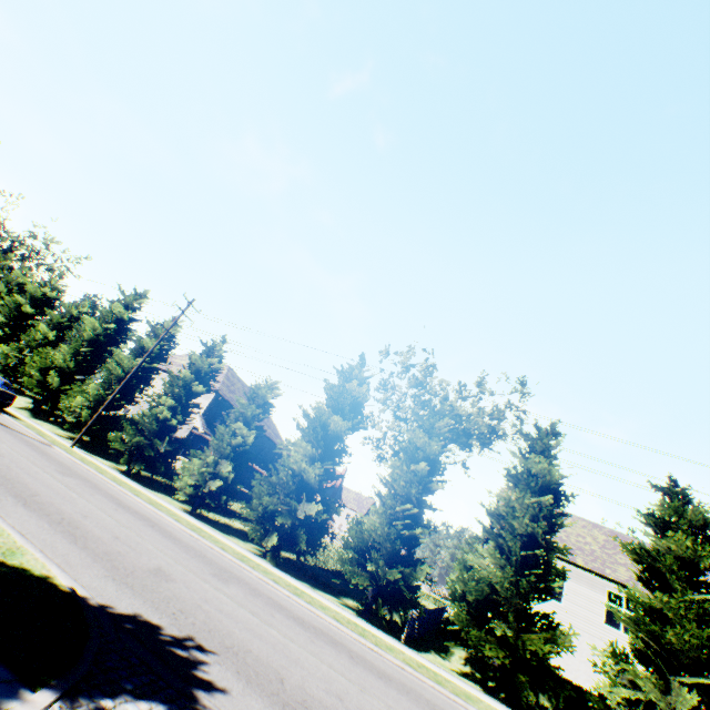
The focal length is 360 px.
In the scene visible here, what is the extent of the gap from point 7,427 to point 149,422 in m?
6.84

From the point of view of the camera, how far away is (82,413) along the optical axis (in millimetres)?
24250

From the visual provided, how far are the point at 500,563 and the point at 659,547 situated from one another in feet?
21.4

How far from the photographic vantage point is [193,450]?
21.4 m

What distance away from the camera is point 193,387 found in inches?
962

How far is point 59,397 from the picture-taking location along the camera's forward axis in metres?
27.4

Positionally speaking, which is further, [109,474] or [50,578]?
[109,474]

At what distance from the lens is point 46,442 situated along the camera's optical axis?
730 inches

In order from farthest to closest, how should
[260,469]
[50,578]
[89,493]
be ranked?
[260,469] → [89,493] → [50,578]

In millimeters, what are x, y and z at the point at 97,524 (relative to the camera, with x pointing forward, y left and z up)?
(9562, 6948, -4557)

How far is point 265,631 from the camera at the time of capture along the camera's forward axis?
809 centimetres

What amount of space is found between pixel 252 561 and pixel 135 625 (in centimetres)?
1026

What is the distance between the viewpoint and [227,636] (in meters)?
6.86

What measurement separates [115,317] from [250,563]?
24546 mm

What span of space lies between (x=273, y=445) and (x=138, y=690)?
135 ft

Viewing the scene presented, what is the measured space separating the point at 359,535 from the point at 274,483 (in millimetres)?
5866

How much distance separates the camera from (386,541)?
16.2 m

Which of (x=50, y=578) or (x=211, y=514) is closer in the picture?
(x=50, y=578)

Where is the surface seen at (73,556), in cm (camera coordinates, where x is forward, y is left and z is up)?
(693, 549, -393)

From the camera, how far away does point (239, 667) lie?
5.90 m

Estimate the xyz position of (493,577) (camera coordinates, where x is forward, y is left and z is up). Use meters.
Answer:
(15.11, -5.88, -9.47)

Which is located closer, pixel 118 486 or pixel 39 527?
pixel 39 527

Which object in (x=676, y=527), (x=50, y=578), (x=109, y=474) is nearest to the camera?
(x=50, y=578)
